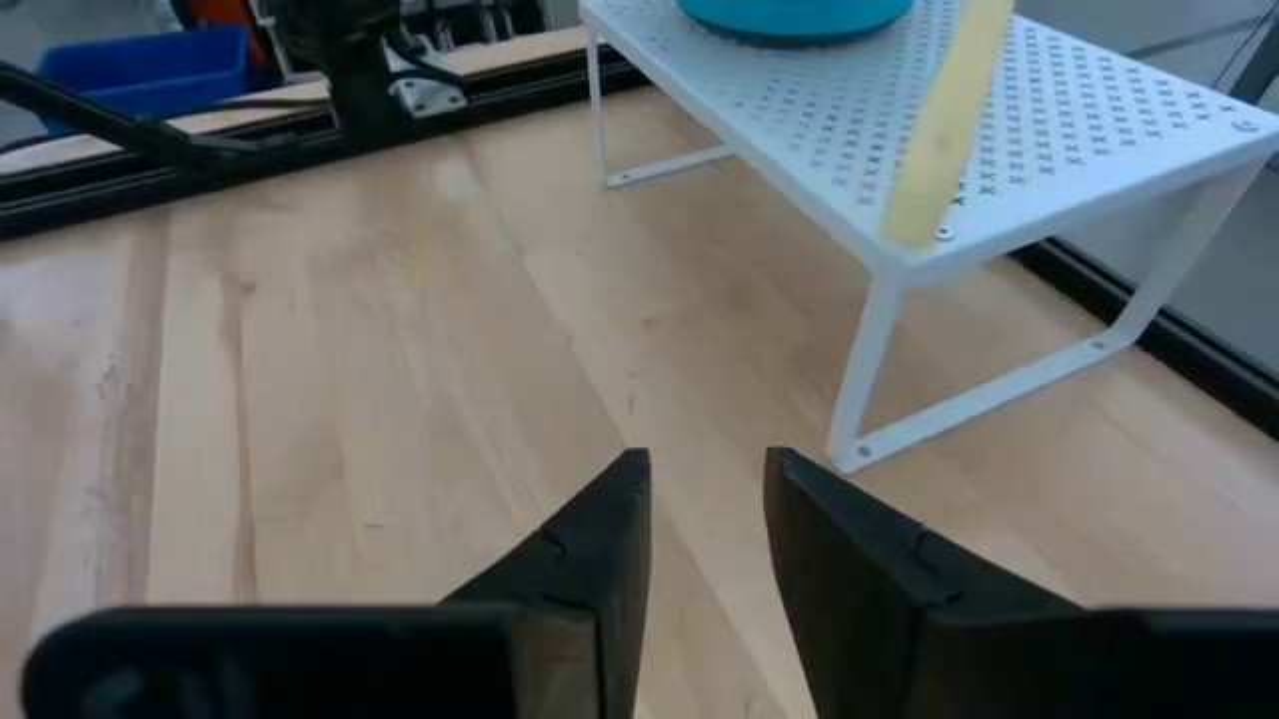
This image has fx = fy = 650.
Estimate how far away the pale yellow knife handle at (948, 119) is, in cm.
19.7
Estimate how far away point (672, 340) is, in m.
0.397
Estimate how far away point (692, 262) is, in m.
0.447
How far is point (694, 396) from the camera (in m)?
0.365
